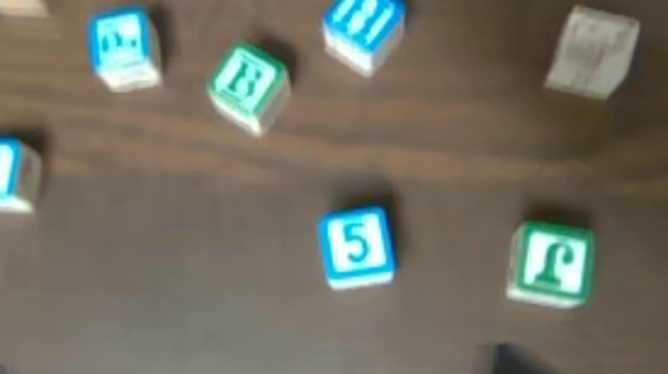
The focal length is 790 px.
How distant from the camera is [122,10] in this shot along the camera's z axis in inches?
16.95

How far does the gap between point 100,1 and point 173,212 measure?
133 mm

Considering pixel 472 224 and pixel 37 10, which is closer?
pixel 472 224

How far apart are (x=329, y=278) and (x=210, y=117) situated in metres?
0.10

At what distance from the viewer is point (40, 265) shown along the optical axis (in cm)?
40.0

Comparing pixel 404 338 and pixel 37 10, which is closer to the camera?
pixel 404 338

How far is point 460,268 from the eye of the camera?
0.39 metres

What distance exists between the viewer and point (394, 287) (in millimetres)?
389

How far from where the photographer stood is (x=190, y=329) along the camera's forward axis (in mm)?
390

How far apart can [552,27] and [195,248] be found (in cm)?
21.4

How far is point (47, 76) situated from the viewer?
0.42m

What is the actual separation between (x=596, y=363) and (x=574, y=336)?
1.4cm

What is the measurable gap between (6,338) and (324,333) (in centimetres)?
16.3

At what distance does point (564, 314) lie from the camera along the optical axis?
1.257 feet

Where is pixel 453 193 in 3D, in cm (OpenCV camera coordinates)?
(5.7, 0.2, 39.8)

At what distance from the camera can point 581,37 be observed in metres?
0.38

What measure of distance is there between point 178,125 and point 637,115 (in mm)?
229

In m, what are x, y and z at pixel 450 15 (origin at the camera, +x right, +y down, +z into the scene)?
(0.060, -0.090, 0.419)

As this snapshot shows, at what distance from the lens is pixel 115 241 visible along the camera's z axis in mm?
401

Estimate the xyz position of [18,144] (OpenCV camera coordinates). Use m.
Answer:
(-0.161, -0.021, 0.385)
